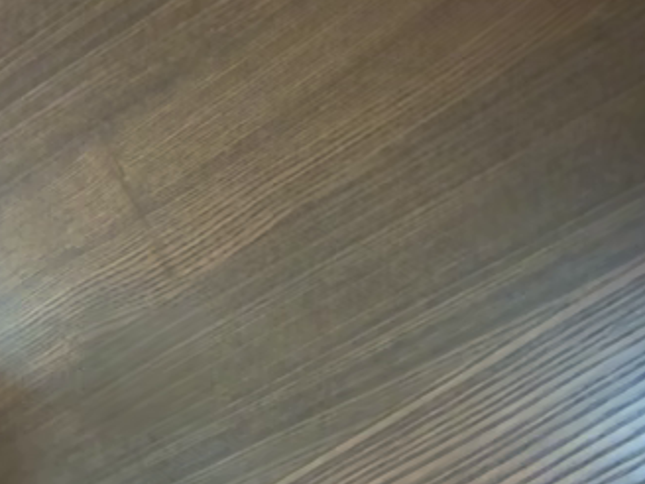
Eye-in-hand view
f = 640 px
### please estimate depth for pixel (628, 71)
The camera is 14.6 in from pixel (628, 71).

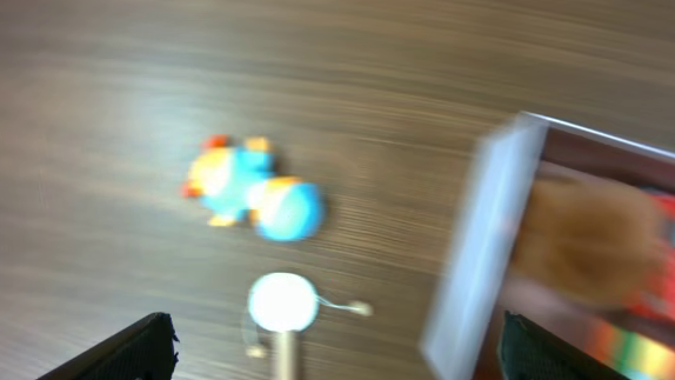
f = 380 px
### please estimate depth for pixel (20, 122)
The camera is 14.0 in from pixel (20, 122).

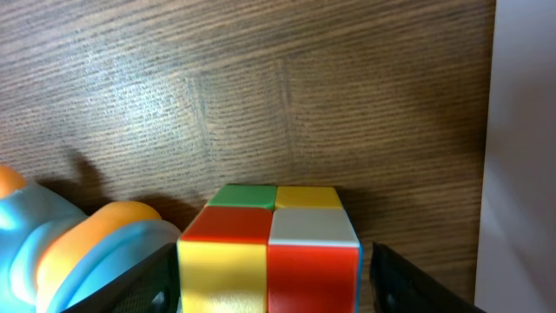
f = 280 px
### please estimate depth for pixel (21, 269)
The camera is 3.9 in from pixel (21, 269).

